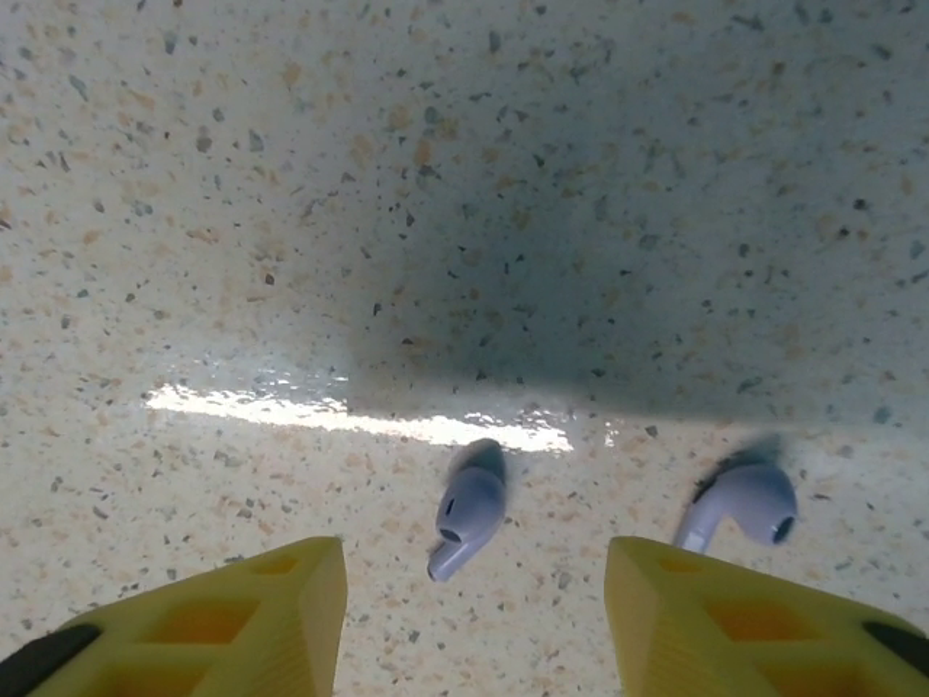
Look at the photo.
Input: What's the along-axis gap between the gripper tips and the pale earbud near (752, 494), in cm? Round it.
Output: Roughly 2 centimeters ahead of the tips.
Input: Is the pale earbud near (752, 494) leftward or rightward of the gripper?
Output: Pretty sure it's right.
